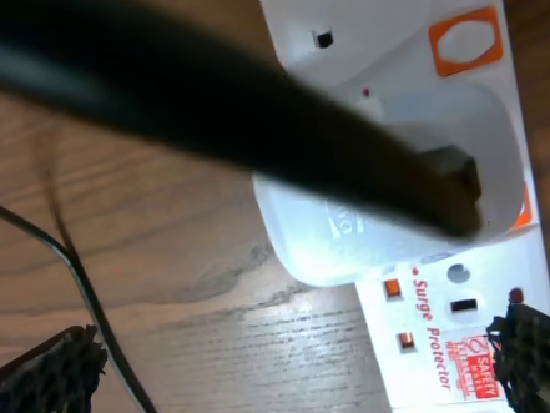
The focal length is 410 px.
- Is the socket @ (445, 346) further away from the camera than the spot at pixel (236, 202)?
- No
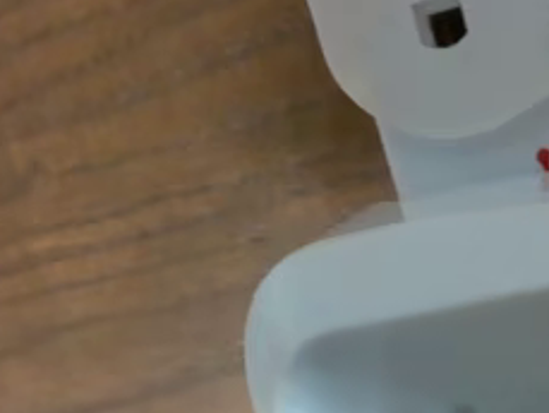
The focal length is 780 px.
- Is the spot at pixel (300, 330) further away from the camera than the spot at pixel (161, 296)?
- No
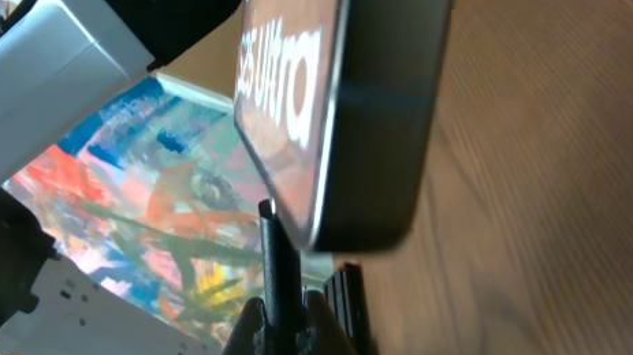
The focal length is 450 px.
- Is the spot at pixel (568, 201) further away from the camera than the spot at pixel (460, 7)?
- No
